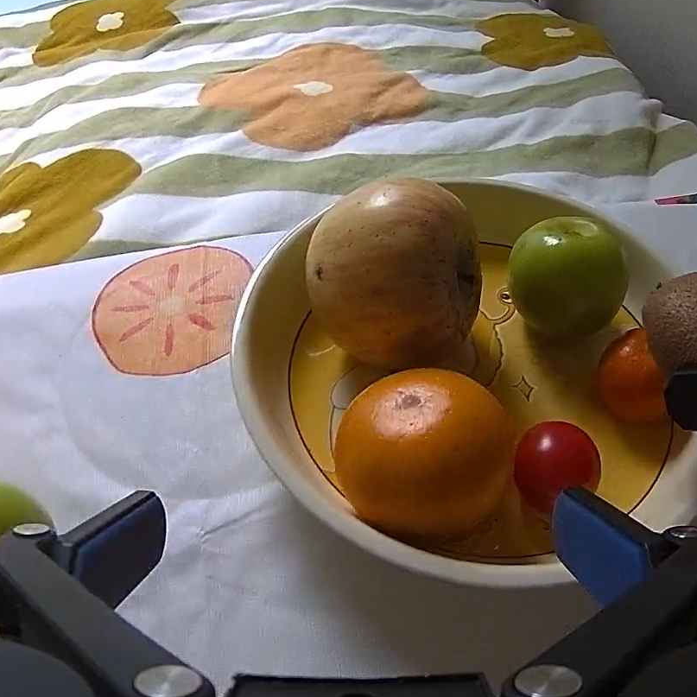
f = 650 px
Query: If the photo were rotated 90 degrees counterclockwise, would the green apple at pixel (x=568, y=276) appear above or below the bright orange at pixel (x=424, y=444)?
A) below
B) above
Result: B
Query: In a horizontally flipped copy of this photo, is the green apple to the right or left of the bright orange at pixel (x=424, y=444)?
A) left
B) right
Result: A
